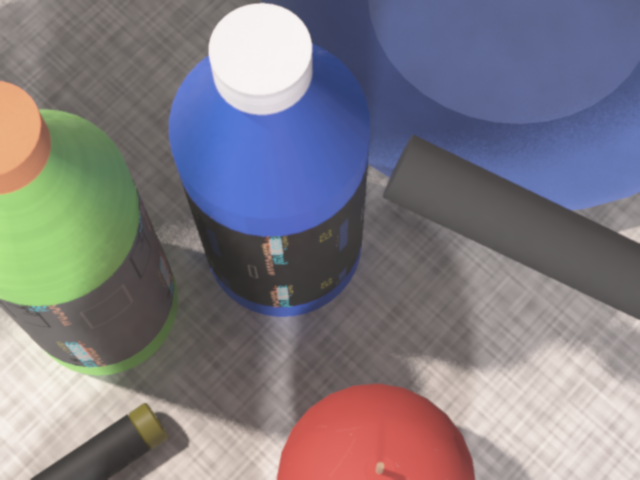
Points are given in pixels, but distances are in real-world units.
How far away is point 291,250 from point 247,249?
16mm

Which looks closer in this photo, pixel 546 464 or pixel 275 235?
pixel 275 235

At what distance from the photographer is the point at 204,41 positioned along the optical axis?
1.720 feet

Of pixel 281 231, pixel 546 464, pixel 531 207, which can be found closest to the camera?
pixel 531 207

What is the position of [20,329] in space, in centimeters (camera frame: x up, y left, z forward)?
(-3.8, 12.6, 47.9)

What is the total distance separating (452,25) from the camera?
521mm

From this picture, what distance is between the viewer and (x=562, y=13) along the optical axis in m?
0.522

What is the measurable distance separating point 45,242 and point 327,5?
8.63 inches

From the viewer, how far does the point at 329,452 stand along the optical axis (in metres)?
0.396

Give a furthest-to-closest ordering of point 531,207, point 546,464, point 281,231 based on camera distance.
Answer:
point 546,464 > point 281,231 > point 531,207

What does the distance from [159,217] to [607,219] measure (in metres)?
0.195

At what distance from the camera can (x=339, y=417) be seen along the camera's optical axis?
40.4 centimetres

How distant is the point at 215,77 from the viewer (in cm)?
33.4

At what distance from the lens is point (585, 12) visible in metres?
0.522

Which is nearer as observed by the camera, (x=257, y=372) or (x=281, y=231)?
(x=281, y=231)

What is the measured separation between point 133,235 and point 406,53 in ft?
0.621

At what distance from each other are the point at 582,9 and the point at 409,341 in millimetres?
177

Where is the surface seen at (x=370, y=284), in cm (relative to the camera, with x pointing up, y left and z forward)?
(-1.9, -2.2, 48.4)

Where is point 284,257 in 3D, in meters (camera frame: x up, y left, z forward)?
(-0.006, 0.013, 0.406)

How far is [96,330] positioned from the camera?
412 mm

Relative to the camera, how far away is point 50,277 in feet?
1.169

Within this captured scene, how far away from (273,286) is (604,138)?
0.165 meters

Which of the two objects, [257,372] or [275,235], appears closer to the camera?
[275,235]
